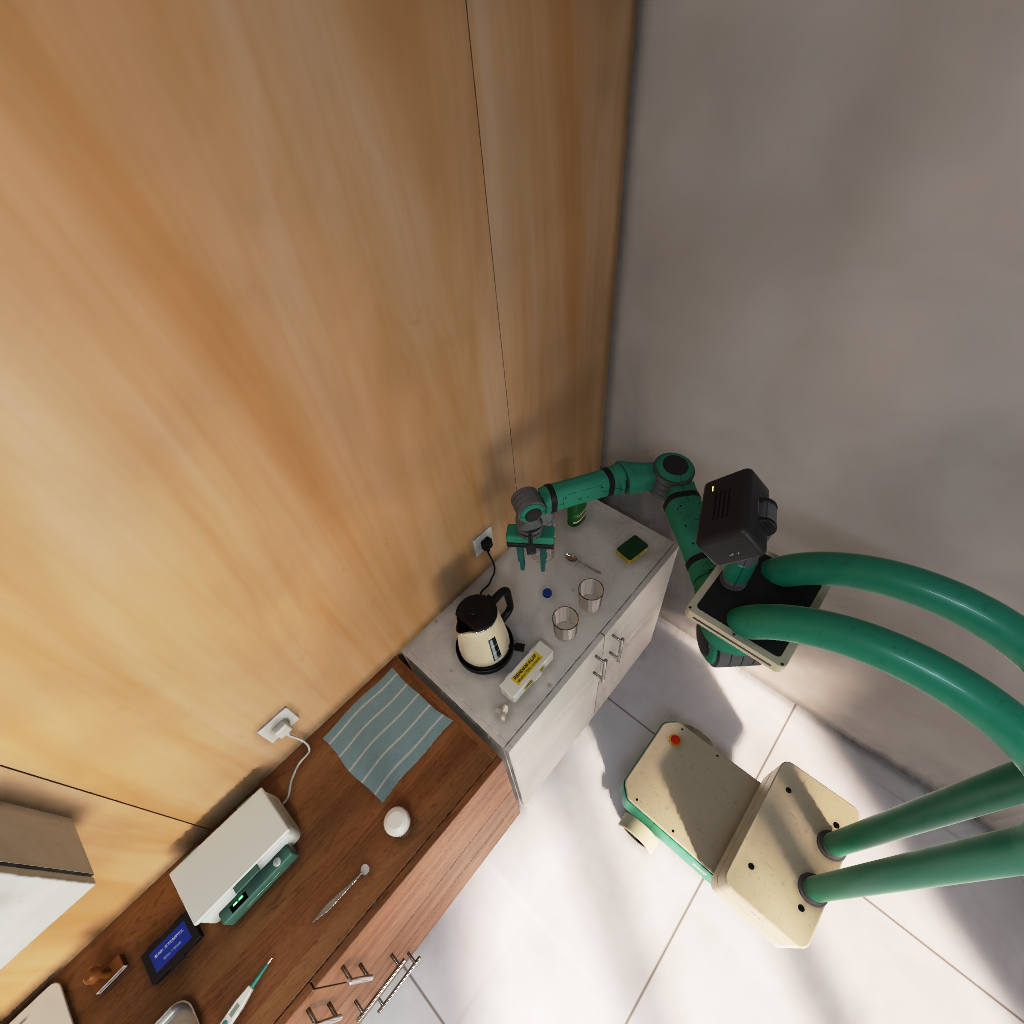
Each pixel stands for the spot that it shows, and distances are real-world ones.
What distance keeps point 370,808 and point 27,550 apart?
0.972 meters

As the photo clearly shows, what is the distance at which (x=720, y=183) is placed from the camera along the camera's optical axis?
1.134 m

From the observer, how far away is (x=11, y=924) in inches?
30.55

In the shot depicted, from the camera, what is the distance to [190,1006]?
1.035 metres

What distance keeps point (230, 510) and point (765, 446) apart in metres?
1.406

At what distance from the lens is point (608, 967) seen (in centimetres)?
163.7

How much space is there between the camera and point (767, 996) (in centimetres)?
156.5

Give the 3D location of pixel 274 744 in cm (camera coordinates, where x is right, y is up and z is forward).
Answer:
(-62.9, -61.6, 130.2)

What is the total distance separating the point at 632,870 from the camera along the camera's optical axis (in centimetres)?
180.1

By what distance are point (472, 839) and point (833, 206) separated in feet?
6.144

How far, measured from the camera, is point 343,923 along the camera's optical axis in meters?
1.122

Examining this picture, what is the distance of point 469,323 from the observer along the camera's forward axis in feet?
3.640

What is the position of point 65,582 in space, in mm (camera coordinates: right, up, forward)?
(-672, -106, 740)

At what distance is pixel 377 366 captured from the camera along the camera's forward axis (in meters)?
0.978

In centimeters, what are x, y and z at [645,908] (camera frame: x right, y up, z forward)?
(46.9, -139.3, 172.8)

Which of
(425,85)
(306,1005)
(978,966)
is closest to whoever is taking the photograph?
(425,85)

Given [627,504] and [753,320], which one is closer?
[753,320]

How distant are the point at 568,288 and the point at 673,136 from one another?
1.293ft

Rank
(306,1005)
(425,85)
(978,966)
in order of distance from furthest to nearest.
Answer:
1. (978,966)
2. (306,1005)
3. (425,85)

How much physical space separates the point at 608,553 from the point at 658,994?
1.424 metres

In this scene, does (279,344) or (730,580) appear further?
(730,580)

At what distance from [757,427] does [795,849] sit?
1263mm

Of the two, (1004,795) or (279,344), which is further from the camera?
(1004,795)
